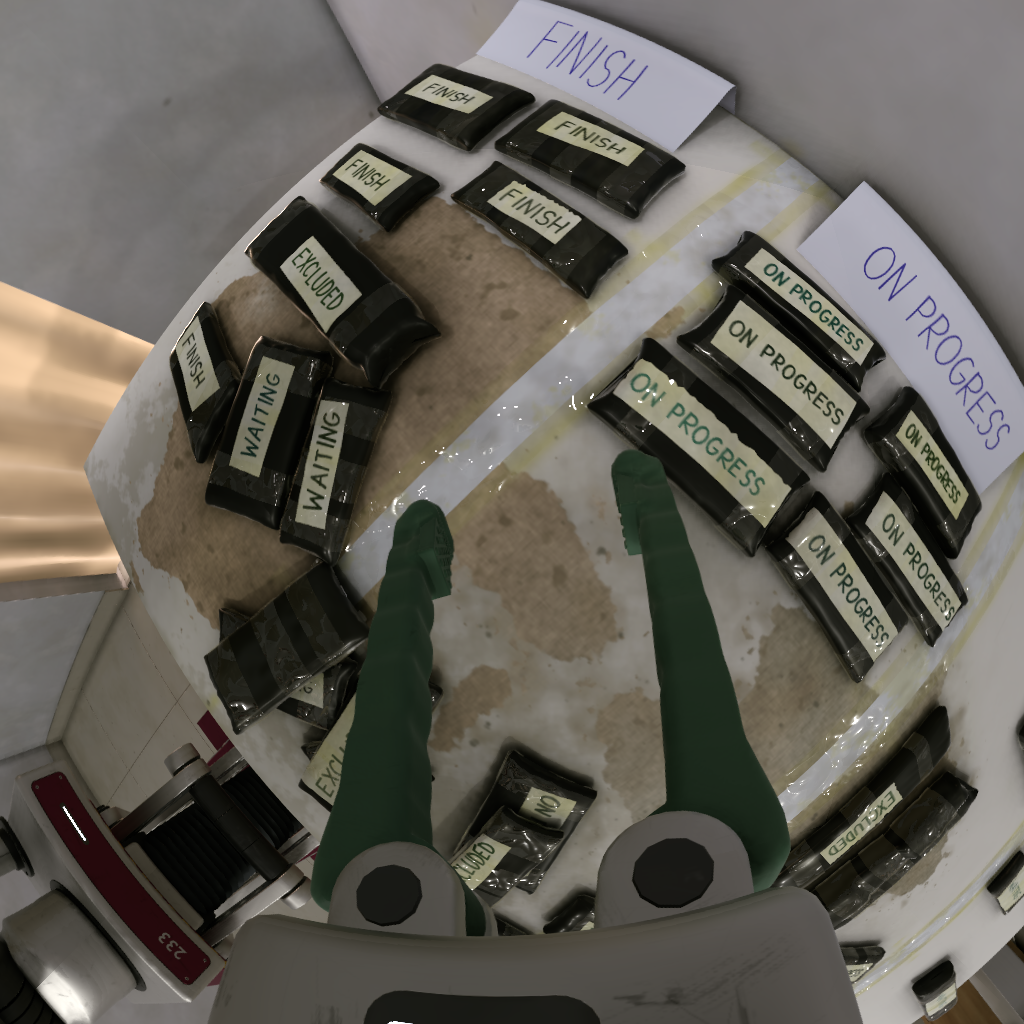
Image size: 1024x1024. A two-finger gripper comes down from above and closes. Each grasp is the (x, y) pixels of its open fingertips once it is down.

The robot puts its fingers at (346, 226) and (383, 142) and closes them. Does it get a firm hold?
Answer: No

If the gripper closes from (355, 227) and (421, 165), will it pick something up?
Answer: Yes

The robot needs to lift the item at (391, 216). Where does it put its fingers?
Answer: [[349, 217], [425, 167]]

